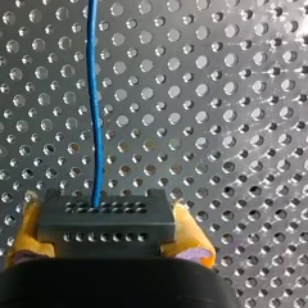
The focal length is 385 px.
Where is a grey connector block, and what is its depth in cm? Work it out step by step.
Position in the image: (107, 221)
Opposite edges: (37, 223), (173, 223)
Apparent size = 173 - 37 = 136 px
True size ≈ 4.1 cm
Distance from the camera = focal length * true size / apparent size = 385 * 4.1 / 136 = 11.6 cm
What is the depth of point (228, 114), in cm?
29.3
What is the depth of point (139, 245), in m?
0.12
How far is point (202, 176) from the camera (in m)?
0.30
